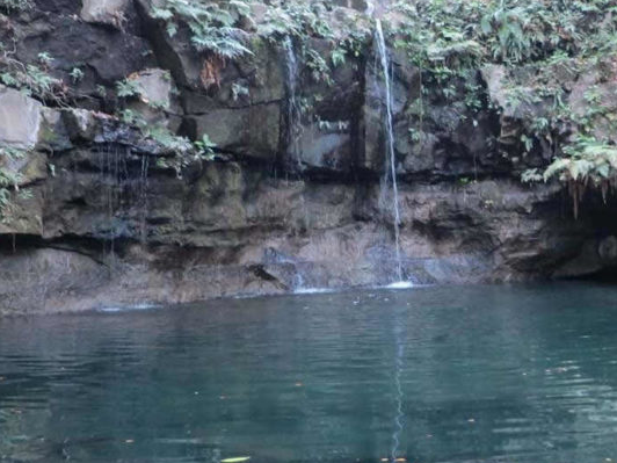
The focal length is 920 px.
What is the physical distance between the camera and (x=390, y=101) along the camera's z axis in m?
17.9

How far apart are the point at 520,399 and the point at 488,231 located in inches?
436

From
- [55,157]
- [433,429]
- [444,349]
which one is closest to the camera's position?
[433,429]

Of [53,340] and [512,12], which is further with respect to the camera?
[512,12]

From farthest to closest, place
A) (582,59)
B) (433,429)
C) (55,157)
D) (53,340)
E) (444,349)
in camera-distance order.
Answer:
(582,59) > (55,157) > (53,340) > (444,349) > (433,429)

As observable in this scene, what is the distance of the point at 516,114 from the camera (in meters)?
17.3

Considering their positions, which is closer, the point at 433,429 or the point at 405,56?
the point at 433,429

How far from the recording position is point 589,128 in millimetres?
16987

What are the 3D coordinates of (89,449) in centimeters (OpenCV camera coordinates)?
(-152, 152, 653)

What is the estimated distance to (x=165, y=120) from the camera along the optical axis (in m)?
15.9

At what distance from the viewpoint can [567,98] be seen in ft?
57.1

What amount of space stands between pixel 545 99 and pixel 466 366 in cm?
979

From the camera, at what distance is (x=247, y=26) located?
16.4m

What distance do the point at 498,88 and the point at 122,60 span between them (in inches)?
275

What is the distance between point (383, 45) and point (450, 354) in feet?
31.4

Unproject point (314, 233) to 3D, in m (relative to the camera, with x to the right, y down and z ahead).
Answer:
(0.14, 0.05, 18.12)

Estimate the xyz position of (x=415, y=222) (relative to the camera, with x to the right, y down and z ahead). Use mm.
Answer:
(2155, -187, 18411)

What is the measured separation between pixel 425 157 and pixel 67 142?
22.3 feet

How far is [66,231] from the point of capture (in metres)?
15.4

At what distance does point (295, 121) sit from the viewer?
56.4ft

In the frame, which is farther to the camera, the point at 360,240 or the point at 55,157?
the point at 360,240

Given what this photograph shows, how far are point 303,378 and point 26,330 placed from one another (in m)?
5.67

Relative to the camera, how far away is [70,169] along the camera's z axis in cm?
1521
